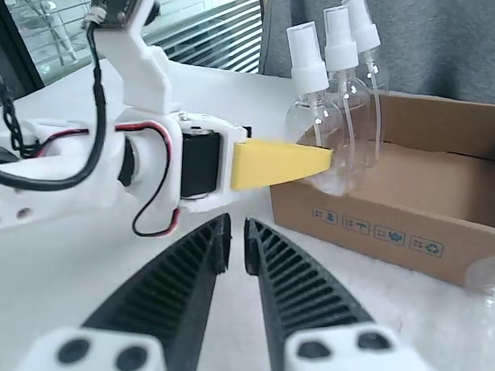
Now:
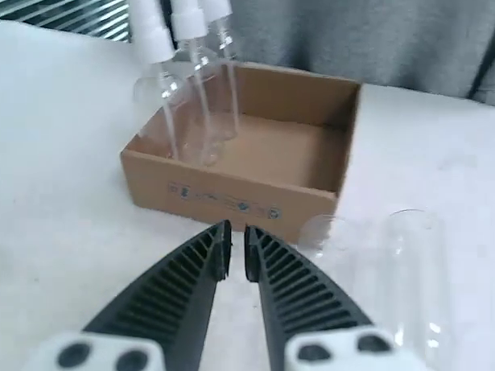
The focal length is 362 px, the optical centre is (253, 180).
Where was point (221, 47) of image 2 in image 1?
[368, 77]
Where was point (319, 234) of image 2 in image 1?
[491, 278]
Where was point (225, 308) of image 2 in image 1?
hidden
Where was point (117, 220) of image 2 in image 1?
hidden
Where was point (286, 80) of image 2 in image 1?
[436, 106]
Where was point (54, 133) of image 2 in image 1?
hidden
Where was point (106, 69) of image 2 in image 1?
[246, 106]
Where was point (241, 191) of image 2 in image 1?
[395, 222]
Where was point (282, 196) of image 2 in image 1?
[446, 229]
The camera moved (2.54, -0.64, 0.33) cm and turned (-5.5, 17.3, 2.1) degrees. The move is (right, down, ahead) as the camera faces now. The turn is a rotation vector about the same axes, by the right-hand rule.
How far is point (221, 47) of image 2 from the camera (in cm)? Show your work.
Match in image 1: (368, 77)
Lens distortion: small
Without the rotation = (368, 77) rotated by (5.5, -17.3, -2.1) degrees = (252, 42)
Parallax in x = 252 - 221 = 31 px
Pixels from centre = 252 - 253 = -1 px
Depth = (focal length × move right - pixels from centre × move ahead) / parallax = (362 × 2.54 - (-1) × 0.33) / 31 = (919.48 - (-0.33)) / 31 = 919.81 / 31 = 29.7 cm
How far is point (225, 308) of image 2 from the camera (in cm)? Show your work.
Match in image 1: hidden, so can't triangulate
Estimated depth ≈ 23.1 cm
